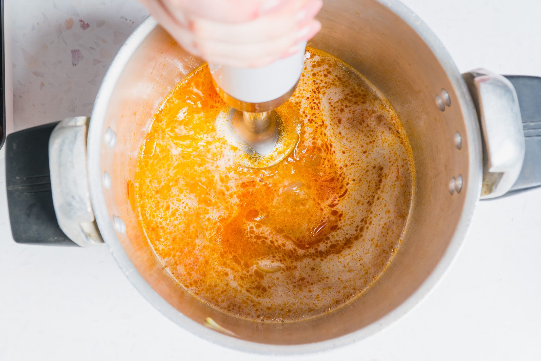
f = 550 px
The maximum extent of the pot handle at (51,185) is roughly 82 millimeters.
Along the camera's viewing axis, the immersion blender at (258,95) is 326 millimeters out.
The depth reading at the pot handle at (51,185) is 364 millimeters.
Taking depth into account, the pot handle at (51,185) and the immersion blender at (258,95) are 154 millimeters apart.
